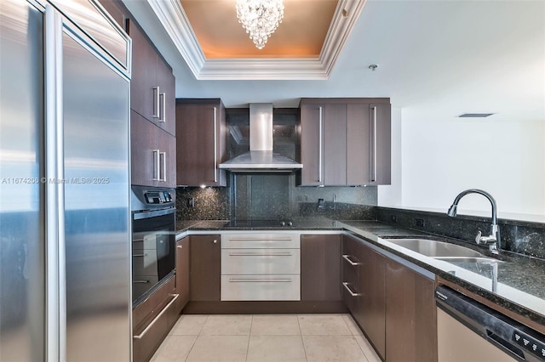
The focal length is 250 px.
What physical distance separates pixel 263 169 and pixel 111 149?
6.63 ft

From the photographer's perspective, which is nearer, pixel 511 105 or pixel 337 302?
pixel 337 302

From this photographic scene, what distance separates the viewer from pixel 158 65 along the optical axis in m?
1.79

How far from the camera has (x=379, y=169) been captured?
2857mm

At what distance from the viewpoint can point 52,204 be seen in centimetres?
76

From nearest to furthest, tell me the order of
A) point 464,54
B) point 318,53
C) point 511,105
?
point 464,54 → point 318,53 → point 511,105

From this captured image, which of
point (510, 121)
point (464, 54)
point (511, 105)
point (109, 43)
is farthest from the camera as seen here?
point (510, 121)

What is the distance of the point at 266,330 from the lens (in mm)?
2195

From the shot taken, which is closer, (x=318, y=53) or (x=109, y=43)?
(x=109, y=43)

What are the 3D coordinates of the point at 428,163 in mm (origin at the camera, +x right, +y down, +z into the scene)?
(2334, -261, 3719)

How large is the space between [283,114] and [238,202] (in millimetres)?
1268

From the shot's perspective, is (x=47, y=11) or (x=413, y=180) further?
(x=413, y=180)

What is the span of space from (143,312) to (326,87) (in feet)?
7.84

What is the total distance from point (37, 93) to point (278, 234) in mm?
2078

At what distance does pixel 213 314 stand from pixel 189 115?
6.94ft

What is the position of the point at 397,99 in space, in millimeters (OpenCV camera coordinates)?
(1457, -950, 2908)

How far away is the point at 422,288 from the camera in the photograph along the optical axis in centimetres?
122

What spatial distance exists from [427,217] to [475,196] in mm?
2519

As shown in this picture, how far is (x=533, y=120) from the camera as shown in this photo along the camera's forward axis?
385cm

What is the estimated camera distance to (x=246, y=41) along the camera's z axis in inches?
85.0

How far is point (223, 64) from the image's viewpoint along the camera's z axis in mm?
2223

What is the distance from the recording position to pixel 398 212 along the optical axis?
2553 mm

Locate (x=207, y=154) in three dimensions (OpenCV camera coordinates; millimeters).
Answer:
(-726, -299, 2773)
